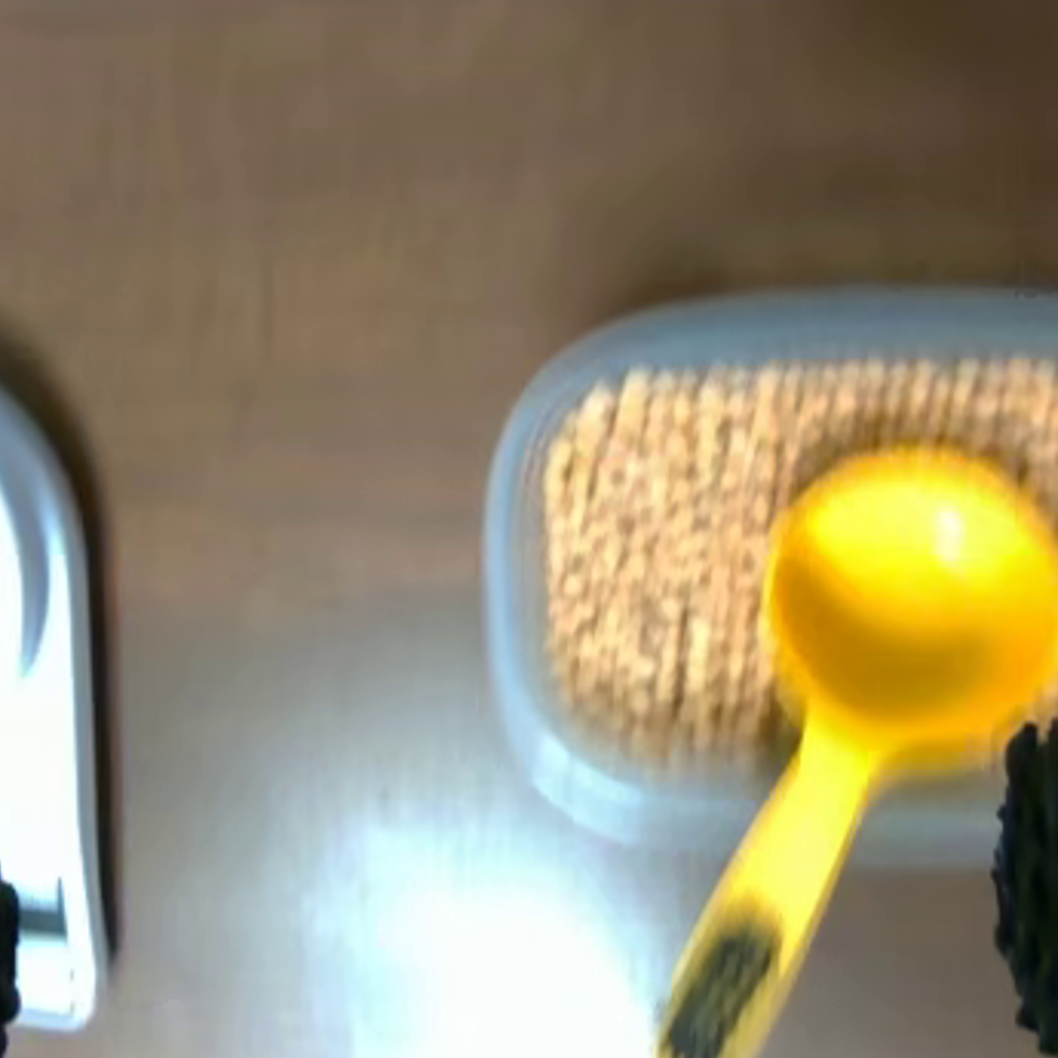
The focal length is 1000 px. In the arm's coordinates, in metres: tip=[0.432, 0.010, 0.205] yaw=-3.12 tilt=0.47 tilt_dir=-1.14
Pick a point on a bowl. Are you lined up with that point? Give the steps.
Bowl: at (682, 808)
Spot straight below the gripper: (596, 652)
Gap right in the picture ≈ 0.021 m
Gap up in the picture ≈ -0.034 m
Picture right, in the arm's axes = (cos(yaw), sin(yaw)) = (cos(-3.12), sin(-3.12)) = (-1.000, -0.022)
Picture up, in the arm's axes = (-sin(yaw), cos(yaw)) = (0.022, -1.000)
Move = gap right × picture right + gap up × picture up = 0.021 × (-1.000, -0.022) + (-0.034) × (0.022, -1.000) = (-0.022, 0.034) m
Goal = tip + move = (0.432, 0.010) + (-0.022, 0.034) = (0.410, 0.044) m
Distance to move = √((-0.022)² + 0.034²) = 0.040 m
Lined up (within 0.02 m)? 0.040 ≥ 0.02, so no
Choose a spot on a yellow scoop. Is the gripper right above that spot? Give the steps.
Yellow scoop: at (915, 599)
Spot straight below the gripper: (596, 652)
Gap right in the picture ≈ 0.076 m
Gap up in the picture ≈ 0.014 m
Picture right, in the arm's axes = (cos(yaw), sin(yaw)) = (cos(-3.12), sin(-3.12)) = (-1.000, -0.022)
Picture up, in the arm's axes = (-sin(yaw), cos(yaw)) = (0.022, -1.000)
Move = gap right × picture right + gap up × picture up = 0.076 × (-1.000, -0.022) + 0.014 × (0.022, -1.000) = (-0.076, -0.016) m
Goal = tip + move = (0.432, 0.010) + (-0.076, -0.016) = (0.356, -0.006) m
Distance to move = √((-0.076)² + (-0.016)²) = 0.078 m
Lined up (within 0.02 m)? 0.078 ≥ 0.02, so no
